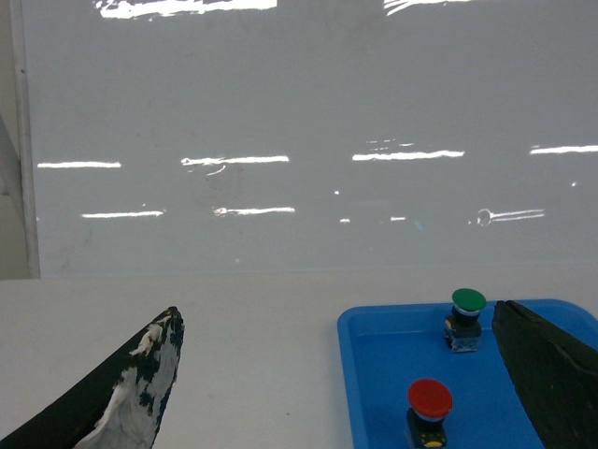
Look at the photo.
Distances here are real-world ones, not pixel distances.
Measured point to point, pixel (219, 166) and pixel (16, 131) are 35.8 cm apart.
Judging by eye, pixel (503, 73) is 62.7 cm from the camera.
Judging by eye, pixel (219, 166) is 64.9 cm from the camera.
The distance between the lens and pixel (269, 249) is 66.6 cm.
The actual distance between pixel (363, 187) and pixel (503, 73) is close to 30.1 cm.
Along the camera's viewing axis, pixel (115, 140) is 64.1 cm out.
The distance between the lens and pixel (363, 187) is 65.4 cm.
